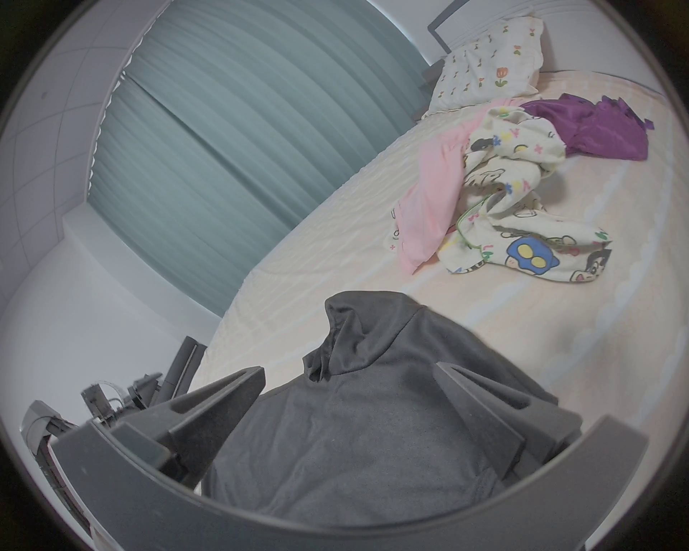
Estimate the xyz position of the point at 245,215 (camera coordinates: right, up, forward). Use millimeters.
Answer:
(-827, 512, 1417)

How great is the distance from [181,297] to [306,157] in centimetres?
218.6

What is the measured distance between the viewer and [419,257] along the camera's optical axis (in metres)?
0.212

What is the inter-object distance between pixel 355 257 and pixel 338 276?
4.7 cm

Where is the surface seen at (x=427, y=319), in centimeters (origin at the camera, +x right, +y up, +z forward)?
(7.6, -3.9, 15.8)

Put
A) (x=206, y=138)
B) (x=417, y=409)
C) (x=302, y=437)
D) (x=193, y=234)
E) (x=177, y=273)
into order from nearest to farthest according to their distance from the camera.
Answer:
1. (x=417, y=409)
2. (x=302, y=437)
3. (x=206, y=138)
4. (x=193, y=234)
5. (x=177, y=273)

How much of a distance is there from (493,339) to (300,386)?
223mm

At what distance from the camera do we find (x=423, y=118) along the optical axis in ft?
2.614

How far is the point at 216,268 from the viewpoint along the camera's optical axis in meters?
1.743

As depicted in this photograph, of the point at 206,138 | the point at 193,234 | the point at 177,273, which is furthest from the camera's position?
the point at 177,273

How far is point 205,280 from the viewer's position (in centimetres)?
181.3

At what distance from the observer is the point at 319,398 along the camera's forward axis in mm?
188

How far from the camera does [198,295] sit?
1.927 meters

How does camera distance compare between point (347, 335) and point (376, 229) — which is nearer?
point (347, 335)

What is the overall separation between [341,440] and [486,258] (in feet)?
0.743

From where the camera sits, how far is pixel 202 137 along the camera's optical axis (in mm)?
986

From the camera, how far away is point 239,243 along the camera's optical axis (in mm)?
1580

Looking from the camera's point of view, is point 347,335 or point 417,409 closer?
point 417,409

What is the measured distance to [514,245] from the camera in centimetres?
12.7

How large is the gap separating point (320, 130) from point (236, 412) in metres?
1.476

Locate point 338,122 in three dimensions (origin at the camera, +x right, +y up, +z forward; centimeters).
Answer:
(-3.9, 104.8, 105.5)

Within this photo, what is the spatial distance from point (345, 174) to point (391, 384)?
4.641ft

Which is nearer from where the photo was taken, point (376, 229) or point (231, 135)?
point (376, 229)
